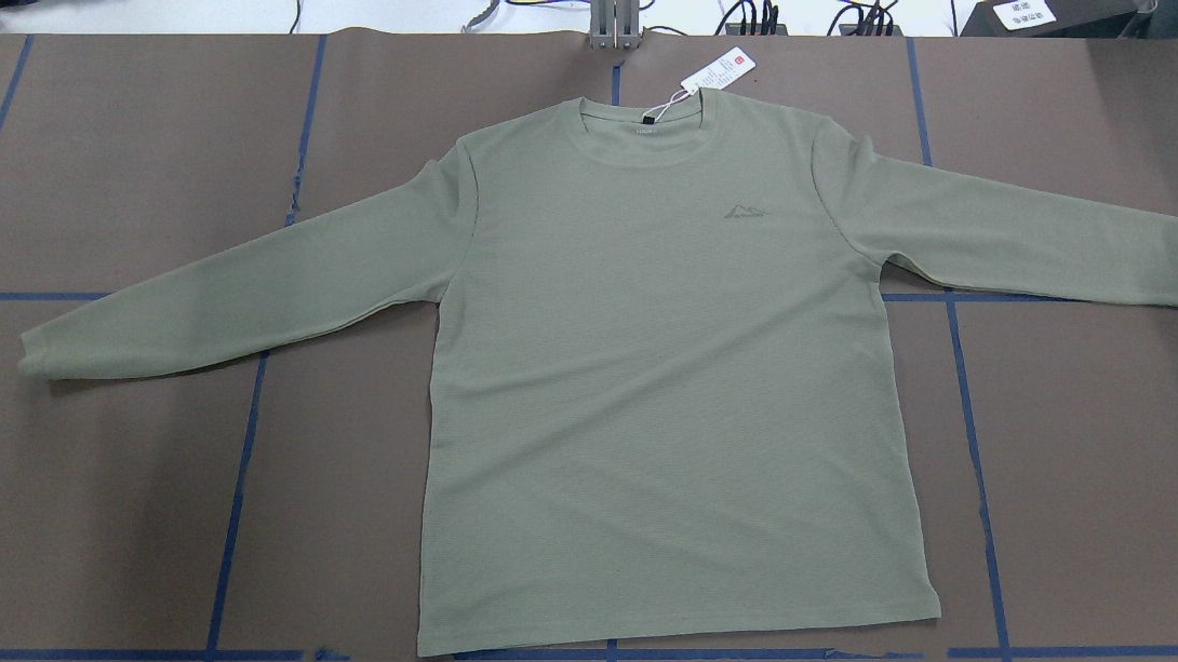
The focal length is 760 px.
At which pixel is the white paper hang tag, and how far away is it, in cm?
(731, 67), 102.4 cm
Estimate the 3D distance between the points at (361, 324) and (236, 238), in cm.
20.4
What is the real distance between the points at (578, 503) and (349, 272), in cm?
39.6
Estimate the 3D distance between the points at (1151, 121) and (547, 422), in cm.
88.6
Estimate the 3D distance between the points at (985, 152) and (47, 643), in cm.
120.5
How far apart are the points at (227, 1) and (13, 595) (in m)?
0.929
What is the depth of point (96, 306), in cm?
88.5
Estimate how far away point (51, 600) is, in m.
0.764
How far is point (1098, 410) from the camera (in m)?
0.855
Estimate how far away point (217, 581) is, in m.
0.782
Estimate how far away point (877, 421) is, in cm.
84.8
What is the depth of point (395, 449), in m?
0.829
